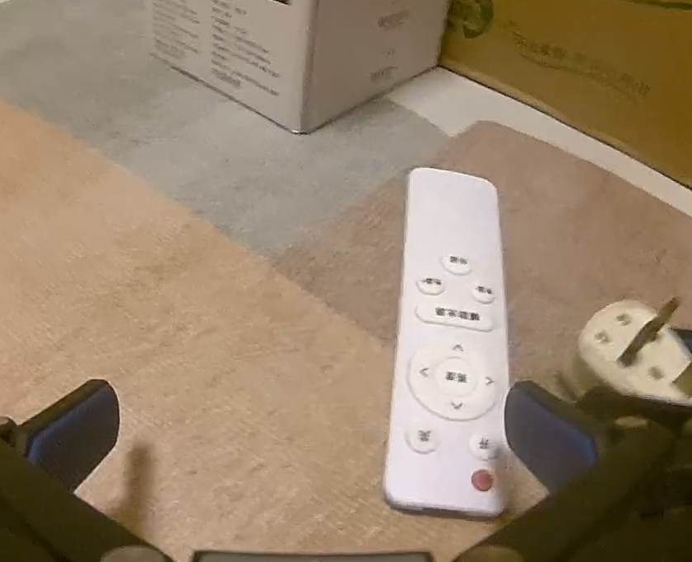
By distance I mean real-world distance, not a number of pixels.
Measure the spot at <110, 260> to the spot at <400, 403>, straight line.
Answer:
122 mm.
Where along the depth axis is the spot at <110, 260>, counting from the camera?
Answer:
225 mm.
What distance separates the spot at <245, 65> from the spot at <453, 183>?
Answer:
125 mm.
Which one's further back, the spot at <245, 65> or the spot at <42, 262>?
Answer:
The spot at <245, 65>.
